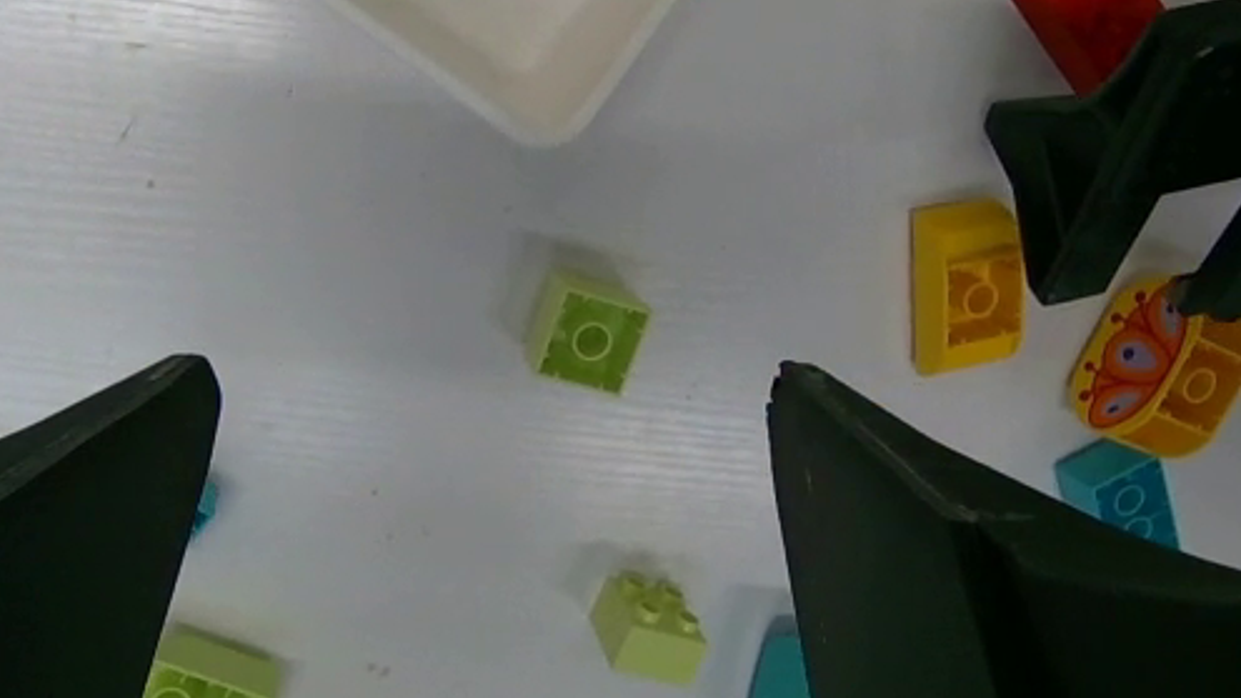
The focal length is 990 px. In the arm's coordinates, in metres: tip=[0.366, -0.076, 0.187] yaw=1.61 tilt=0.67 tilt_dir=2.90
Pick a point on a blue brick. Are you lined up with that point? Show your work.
Blue brick: pixel (1107, 481)
Spot straight below the gripper: (384, 196)
Offset right in the picture: about 0.274 m
Offset up in the picture: about -0.118 m
Picture right, in the arm's axes = (cos(yaw), sin(yaw)) = (cos(1.61), sin(1.61)) = (-0.039, 0.999)
Picture up, in the arm's axes = (-sin(yaw), cos(yaw)) = (-0.999, -0.039)
Move = offset right * picture right + offset up * picture up = 0.274 * (-0.039, 0.999) + (-0.118) * (-0.999, -0.039) = (0.107, 0.278) m
Target = tip + move = (0.366, -0.076) + (0.107, 0.278) = (0.473, 0.202) m
Length of the move = sqrt(0.107^2 + 0.278^2) = 0.298 m
Lined up (within 0.02 m)? 0.298 >= 0.02, so no
